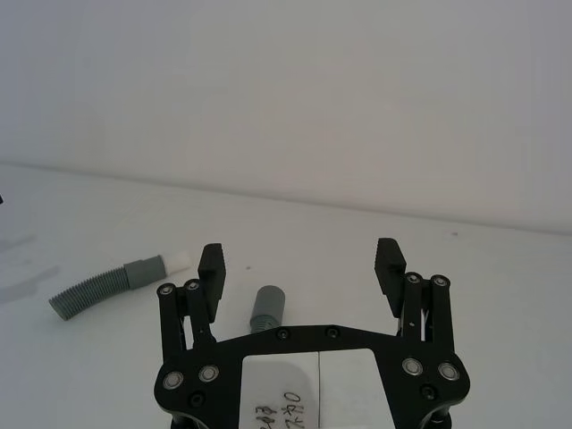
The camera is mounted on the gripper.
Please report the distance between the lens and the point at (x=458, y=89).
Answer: about 37.5 centimetres
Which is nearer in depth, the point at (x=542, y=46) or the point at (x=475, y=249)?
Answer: the point at (x=542, y=46)
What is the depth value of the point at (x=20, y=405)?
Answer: about 26.1 centimetres
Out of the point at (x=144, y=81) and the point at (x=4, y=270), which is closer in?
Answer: the point at (x=4, y=270)
